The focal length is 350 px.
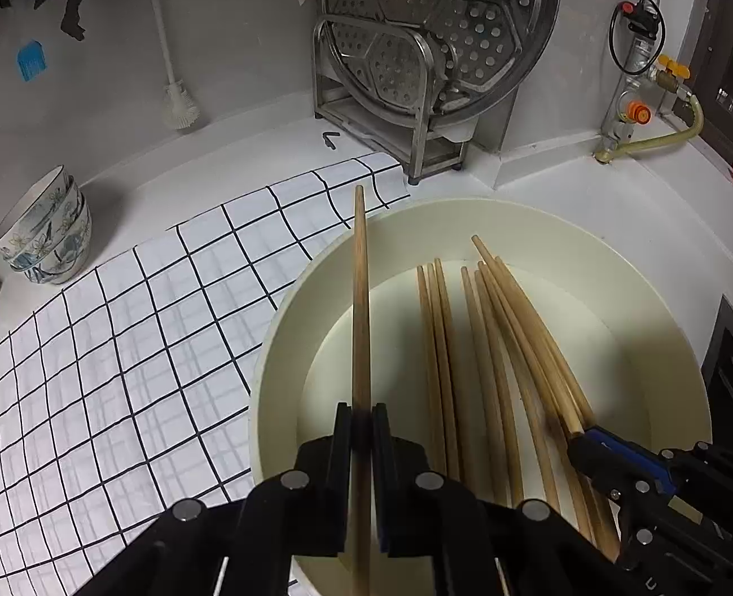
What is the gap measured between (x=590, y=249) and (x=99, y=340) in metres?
0.41

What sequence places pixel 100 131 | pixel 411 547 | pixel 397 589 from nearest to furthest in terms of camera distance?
1. pixel 411 547
2. pixel 397 589
3. pixel 100 131

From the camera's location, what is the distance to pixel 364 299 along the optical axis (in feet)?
0.50

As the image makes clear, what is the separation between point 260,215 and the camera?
0.30 meters

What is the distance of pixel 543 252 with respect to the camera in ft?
0.81

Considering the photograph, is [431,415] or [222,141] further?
[222,141]

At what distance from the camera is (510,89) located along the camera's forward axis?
0.23 meters

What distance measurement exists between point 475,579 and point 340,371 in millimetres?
171

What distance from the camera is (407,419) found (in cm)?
19.4

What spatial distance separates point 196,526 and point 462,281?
0.23 metres

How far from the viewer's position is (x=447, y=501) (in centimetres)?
6.5

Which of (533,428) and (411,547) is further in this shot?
(533,428)

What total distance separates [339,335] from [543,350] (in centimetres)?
14.2

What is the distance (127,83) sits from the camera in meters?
0.27

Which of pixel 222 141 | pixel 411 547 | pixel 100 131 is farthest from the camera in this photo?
pixel 222 141

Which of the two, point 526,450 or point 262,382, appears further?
point 526,450

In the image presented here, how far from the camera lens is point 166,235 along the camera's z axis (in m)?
0.28

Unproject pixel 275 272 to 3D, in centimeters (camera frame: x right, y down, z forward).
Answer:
(-7.6, -2.2, 28.4)

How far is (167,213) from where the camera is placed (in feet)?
1.10

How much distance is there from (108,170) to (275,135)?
0.23m

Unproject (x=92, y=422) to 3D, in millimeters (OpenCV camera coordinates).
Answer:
(-217, 93, 196)

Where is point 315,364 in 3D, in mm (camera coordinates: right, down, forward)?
(-32, 41, 211)

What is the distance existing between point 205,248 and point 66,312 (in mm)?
160
